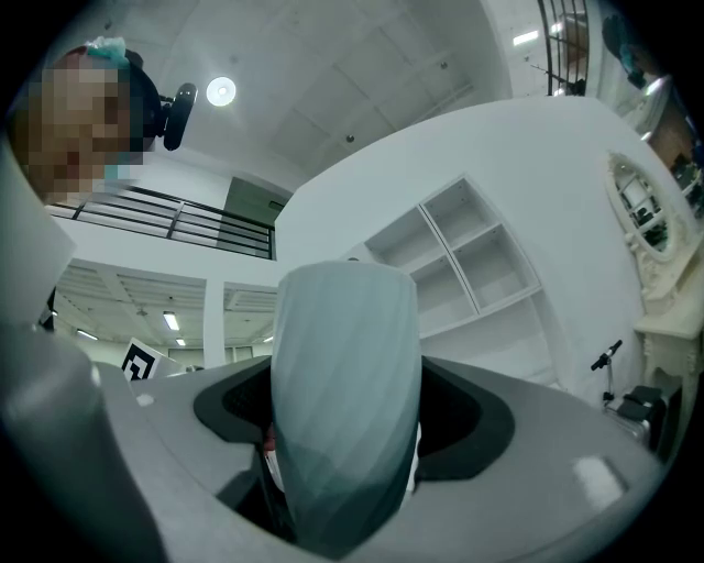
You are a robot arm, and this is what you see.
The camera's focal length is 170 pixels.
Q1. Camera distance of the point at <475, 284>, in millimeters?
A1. 782 millimeters

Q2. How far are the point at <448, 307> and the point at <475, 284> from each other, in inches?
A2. 7.9 inches

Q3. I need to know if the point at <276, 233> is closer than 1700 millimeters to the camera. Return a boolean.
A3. False

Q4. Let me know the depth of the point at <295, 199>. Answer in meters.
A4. 2.315 meters

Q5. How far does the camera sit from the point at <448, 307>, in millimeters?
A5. 865 millimeters

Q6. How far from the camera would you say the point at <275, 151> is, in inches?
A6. 121.6 inches

